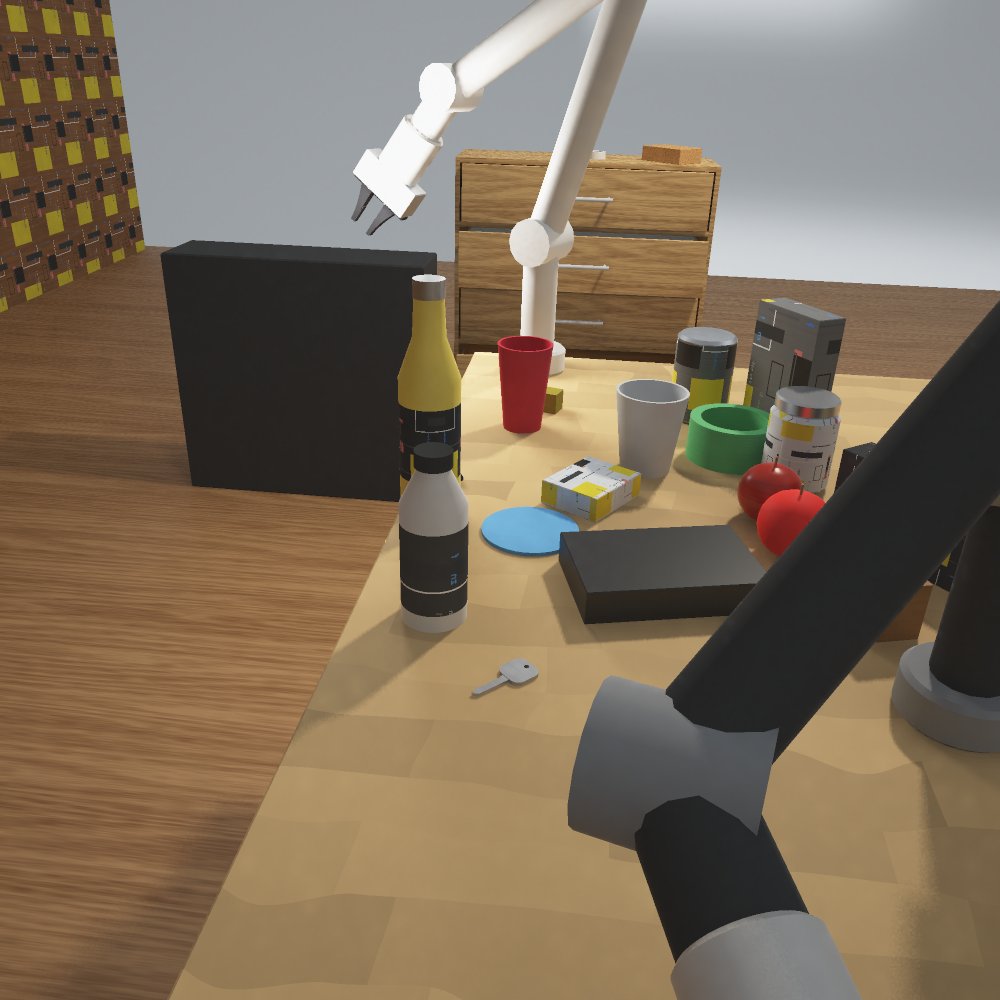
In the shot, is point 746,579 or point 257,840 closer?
point 257,840

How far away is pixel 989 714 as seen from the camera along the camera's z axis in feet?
1.92

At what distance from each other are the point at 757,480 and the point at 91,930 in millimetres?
1080

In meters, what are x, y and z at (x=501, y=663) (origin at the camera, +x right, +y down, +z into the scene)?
(0.001, 0.124, 0.673)

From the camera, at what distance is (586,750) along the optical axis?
0.35 metres

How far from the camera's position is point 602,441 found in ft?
3.52

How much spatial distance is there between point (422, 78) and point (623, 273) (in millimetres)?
1274

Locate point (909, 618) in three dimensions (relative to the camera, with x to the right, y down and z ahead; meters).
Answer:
(0.325, 0.094, 0.707)

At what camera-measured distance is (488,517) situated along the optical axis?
87.8cm

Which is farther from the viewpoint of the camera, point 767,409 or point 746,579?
point 767,409

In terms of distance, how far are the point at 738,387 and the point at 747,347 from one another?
108.32 inches

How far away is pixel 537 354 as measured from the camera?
1037 millimetres

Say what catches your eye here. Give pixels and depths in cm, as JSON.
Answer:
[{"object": "cup", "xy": [649, 424], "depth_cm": 94.4}]

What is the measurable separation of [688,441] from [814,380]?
15.2 cm

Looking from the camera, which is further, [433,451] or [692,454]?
[692,454]

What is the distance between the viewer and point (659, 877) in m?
0.33

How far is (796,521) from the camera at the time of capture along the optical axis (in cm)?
79.2

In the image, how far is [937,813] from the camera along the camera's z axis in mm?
550
